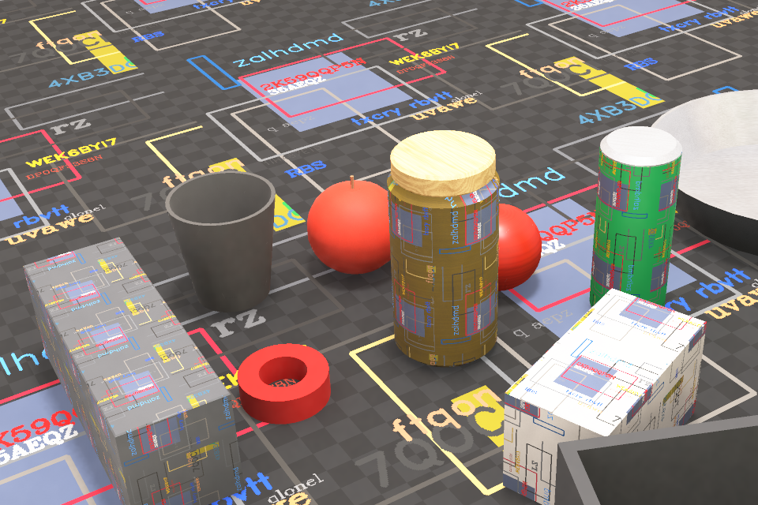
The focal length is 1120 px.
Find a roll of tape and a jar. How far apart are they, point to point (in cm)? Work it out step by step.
Roll of tape: at (288, 398), depth ≈ 71.2 cm
Jar: at (444, 247), depth ≈ 70.2 cm
Difference across the image ≈ 13.7 cm
Depth difference = 71.2 - 70.2 = 1.0 cm
Total distance = √(difference across the image² + depth difference²) = √(13.7² + 1.0²) = 13.7 cm
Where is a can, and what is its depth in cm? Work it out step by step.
Pixel: (635, 213)
Edges: (595, 215), (673, 220)
Span in pixels = √((673 - 595)² + (220 - 215)²) = 78 px
Real span ≈ 5.1 cm
Depth = focal length × real span / span in pixels = 1120 × 5.1 / 78 = 73.2 cm
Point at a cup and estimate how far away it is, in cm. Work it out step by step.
Pixel: (229, 247)
Edges: (220, 171), (220, 311)
Span in pixels = 311 - 171 = 140 px
Real span ≈ 10.5 cm
Depth = focal length × real span / span in pixels = 1120 × 10.5 / 140 = 84.0 cm
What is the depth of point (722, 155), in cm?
98.8
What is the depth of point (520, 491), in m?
0.656
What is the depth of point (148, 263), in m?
0.888
